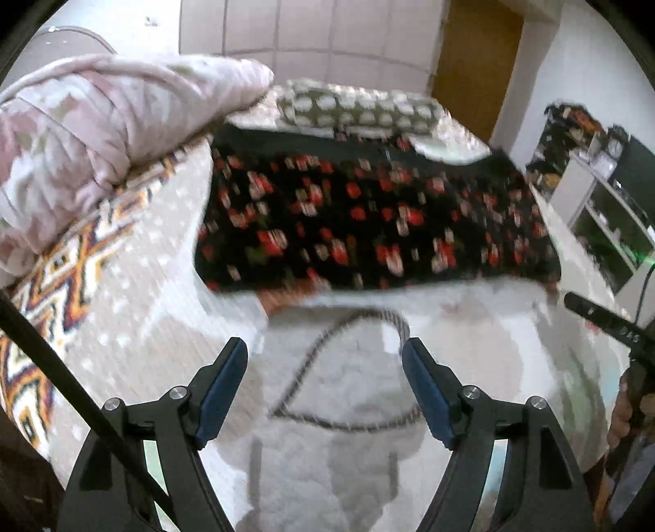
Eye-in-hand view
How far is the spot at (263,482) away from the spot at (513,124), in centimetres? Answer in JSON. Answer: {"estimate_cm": 360.1}
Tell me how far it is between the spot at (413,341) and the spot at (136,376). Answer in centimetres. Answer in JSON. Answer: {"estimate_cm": 19.1}
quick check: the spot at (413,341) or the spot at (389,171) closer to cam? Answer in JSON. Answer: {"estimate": "spot at (413,341)"}
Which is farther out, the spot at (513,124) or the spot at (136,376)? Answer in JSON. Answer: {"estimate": "spot at (513,124)"}
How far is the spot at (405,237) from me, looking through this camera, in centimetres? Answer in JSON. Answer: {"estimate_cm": 20.3}
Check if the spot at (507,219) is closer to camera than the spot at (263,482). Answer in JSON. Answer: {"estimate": false}
